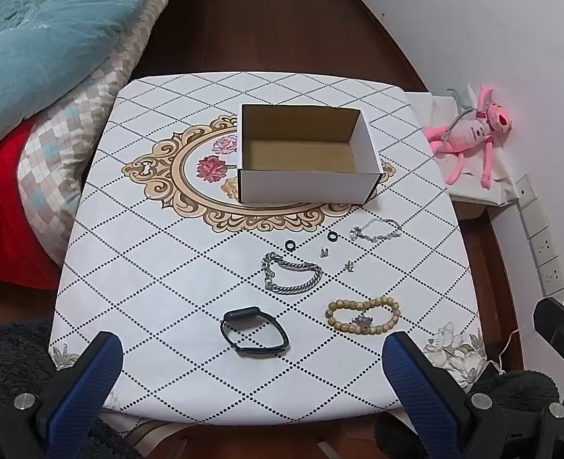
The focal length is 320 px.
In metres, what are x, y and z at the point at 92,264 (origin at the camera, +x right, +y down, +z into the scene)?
(-0.245, 0.044, 0.356)

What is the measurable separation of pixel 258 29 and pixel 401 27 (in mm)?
759

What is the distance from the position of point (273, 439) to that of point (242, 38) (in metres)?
1.665

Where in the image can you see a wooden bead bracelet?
[362, 317]

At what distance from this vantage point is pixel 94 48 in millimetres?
469

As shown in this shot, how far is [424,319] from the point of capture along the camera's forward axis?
372 millimetres

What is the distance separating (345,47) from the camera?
145.4 cm

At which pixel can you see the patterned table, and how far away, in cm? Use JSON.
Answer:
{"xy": [171, 283], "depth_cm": 35.9}

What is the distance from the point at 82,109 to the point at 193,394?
51.6 cm

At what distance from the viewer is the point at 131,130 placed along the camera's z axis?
0.465 metres

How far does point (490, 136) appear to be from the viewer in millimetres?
802

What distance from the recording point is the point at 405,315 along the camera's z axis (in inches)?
14.70

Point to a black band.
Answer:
(254, 338)

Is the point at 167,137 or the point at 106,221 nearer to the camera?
the point at 106,221

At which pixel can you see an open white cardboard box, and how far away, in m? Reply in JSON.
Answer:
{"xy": [308, 154], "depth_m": 0.469}

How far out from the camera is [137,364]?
0.310 meters

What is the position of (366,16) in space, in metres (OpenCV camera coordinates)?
(0.577, -1.367, 1.656)

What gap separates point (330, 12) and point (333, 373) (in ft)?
6.764

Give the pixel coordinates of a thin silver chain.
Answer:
(376, 230)

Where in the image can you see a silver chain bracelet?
[292,274]

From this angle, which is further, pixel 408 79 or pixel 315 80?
pixel 408 79

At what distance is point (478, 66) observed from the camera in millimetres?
849

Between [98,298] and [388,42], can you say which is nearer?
[98,298]
